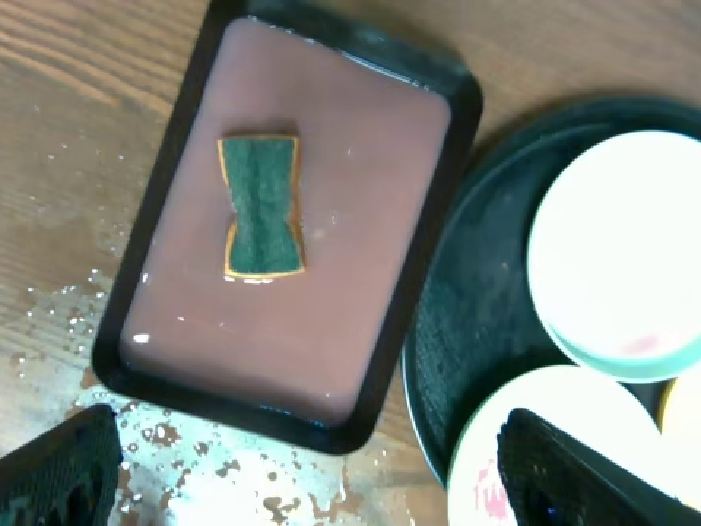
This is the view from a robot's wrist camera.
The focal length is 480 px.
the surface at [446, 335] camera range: 36.0 centimeters
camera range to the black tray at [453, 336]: 36.2 centimeters
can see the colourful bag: false
